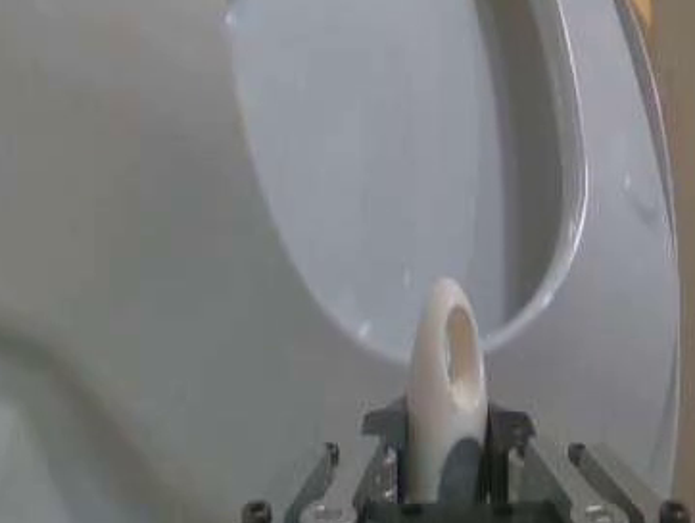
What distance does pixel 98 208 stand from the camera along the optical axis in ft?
0.72

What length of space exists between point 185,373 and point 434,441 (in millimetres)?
105

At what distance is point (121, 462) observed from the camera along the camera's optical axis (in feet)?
0.81

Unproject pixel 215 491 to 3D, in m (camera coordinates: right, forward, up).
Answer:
(-0.051, 0.254, -0.068)

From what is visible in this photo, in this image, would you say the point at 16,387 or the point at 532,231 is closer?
the point at 16,387

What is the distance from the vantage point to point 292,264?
0.24 metres

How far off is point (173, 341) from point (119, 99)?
67mm

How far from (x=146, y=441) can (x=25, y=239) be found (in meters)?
0.07

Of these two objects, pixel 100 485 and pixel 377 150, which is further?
pixel 377 150

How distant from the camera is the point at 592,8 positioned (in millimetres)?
390

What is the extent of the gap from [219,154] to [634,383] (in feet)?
0.74

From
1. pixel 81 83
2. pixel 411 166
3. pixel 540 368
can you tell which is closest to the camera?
pixel 81 83

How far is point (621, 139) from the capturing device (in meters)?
0.35

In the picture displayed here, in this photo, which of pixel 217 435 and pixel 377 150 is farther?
pixel 377 150

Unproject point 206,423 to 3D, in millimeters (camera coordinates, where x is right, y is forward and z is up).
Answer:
(-53, 246, -46)

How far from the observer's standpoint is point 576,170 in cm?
33.2

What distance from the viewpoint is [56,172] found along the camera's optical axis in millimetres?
215

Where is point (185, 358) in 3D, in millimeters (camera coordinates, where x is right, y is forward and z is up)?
(-59, 238, -27)

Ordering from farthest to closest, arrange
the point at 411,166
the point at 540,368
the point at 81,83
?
the point at 411,166 > the point at 540,368 > the point at 81,83

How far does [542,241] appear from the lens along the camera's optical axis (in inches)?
14.23

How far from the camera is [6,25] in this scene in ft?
0.67

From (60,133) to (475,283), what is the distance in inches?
9.59

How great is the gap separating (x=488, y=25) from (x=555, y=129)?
0.09 metres
